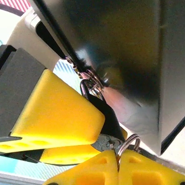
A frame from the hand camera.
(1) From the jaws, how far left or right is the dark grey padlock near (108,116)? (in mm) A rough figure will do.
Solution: 5 mm left
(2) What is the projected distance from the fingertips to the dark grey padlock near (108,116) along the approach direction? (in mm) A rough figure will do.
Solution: Approx. 21 mm
